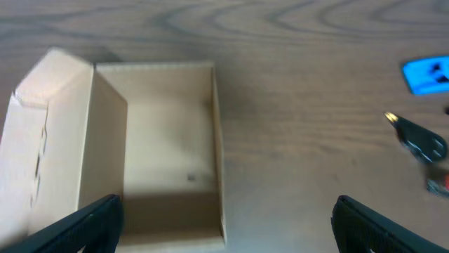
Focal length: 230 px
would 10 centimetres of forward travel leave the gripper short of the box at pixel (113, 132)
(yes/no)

yes

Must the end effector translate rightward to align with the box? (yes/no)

no

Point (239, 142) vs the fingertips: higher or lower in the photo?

higher

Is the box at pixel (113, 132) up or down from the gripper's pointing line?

down

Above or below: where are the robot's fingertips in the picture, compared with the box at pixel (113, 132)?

below

